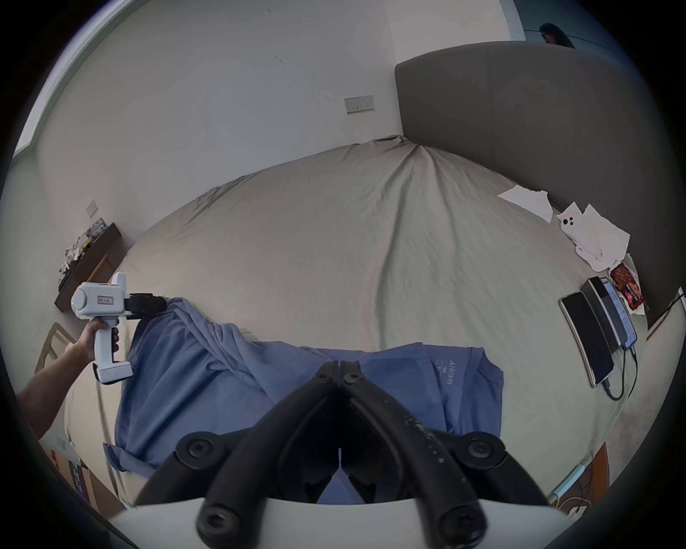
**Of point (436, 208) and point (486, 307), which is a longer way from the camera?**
point (436, 208)

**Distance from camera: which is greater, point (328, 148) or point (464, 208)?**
point (328, 148)

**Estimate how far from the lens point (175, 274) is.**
approximately 45.0 centimeters

